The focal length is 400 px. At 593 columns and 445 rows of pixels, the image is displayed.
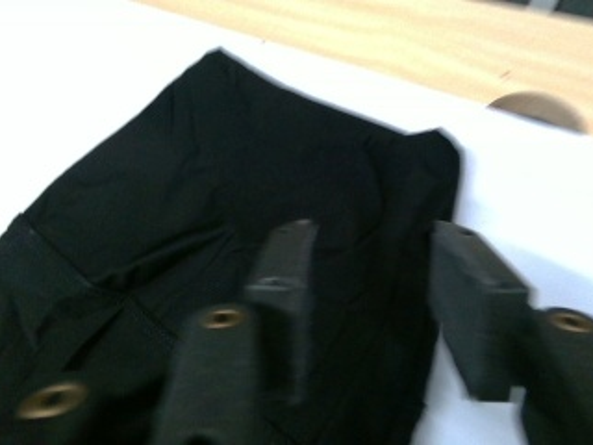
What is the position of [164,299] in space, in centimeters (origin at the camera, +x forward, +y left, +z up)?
(15.7, 5.0, -2.9)

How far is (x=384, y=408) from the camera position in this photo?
0.398ft

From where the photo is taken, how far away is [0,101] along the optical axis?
0.855ft

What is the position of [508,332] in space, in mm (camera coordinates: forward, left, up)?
(67, -37, -19)

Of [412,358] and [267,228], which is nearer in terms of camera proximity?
[412,358]

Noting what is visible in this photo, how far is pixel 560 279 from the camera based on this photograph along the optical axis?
13.6 cm

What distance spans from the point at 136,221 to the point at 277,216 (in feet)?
0.205

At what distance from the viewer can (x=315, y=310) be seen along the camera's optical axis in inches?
5.48

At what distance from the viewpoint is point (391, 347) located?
5.03 inches

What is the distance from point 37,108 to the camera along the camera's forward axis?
0.818 feet

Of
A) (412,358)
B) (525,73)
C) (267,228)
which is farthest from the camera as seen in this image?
(525,73)

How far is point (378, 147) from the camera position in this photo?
0.530 ft

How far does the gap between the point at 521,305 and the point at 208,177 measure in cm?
14.3

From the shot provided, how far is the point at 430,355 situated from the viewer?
12.9 cm

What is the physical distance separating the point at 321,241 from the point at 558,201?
0.094 meters

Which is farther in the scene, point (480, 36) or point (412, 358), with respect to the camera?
point (480, 36)

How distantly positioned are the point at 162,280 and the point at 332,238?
0.224 ft
